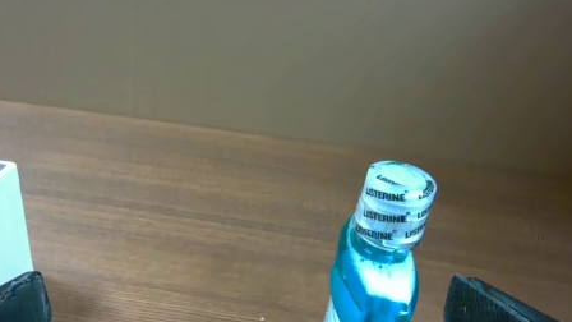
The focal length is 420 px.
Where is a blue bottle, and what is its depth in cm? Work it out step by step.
Position in the image: (373, 275)
Opposite edges: (335, 262), (416, 284)
Size in pixels = √((416 − 335)² + (284 − 262)²) = 84 px
Actual size ≈ 3.9 cm
Depth = focal length × actual size / size in pixels = 420 × 3.9 / 84 = 19.5 cm
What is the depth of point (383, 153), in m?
0.625
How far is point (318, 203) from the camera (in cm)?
48.3
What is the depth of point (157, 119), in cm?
63.7
